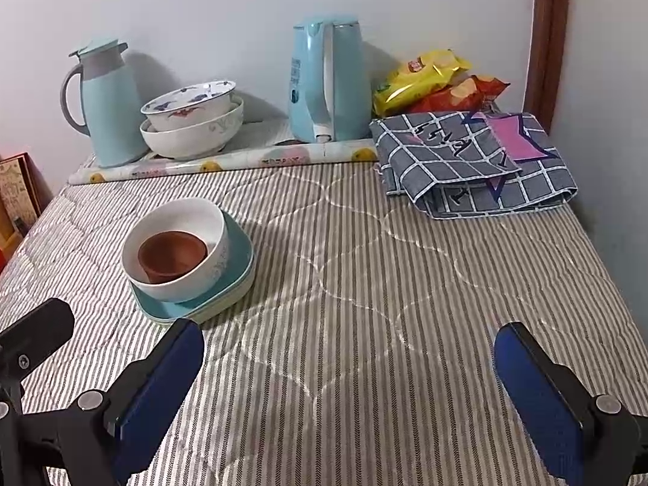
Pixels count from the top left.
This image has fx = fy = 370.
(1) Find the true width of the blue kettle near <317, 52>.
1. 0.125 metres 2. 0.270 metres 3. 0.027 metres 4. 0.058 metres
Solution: 1
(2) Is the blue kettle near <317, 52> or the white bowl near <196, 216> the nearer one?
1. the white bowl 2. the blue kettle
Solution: 1
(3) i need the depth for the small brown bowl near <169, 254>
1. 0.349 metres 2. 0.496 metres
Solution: 1
